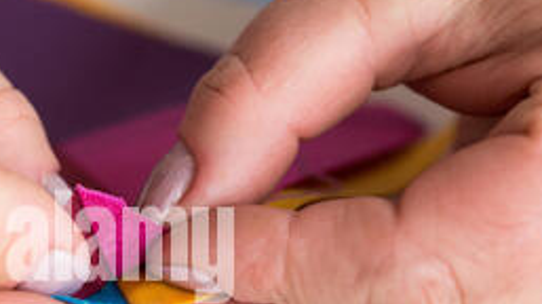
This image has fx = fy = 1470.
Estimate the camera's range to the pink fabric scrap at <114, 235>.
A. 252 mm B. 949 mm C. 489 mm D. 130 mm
A. 252 mm
